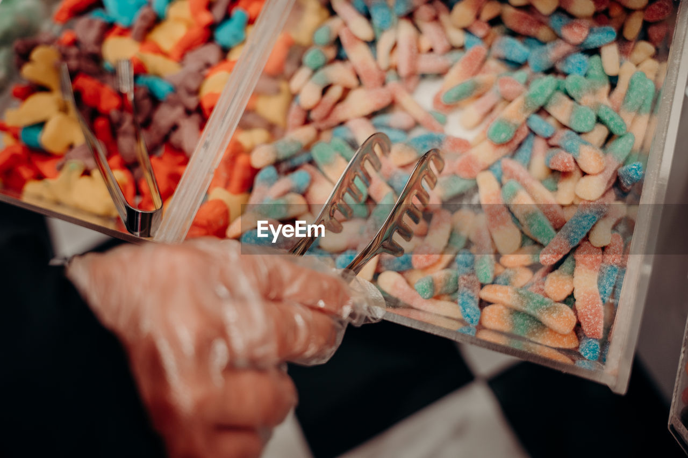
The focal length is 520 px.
(1) Find out if the spot at (346, 371) is farther than 80 cm from the camera
Yes or no?
Solution: No.
(2) What's the distance to the second metal tongs @ (100, 156) from the camera position in centimetres?
Solution: 38.1 cm.
(3) From where this photo was taken, how far away is the spot at (247, 191) in centimetres?
Solution: 39.7 cm.
(4) Tell me the distance from the viewpoint to the spot at (666, 344). Use centimetres.
Solution: 39.1 cm.
(5) Find the depth of the spot at (210, 148). Use centimetres.
Solution: 38.9 cm.
